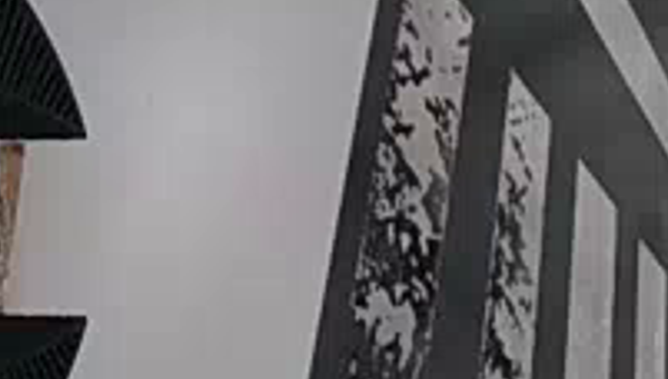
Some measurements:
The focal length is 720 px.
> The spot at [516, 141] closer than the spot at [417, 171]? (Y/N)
N
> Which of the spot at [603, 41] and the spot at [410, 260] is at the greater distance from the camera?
the spot at [603, 41]
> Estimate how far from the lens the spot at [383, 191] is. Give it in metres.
2.02 m
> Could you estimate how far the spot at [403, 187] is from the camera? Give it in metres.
2.11 m
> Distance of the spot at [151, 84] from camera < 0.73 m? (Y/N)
Y
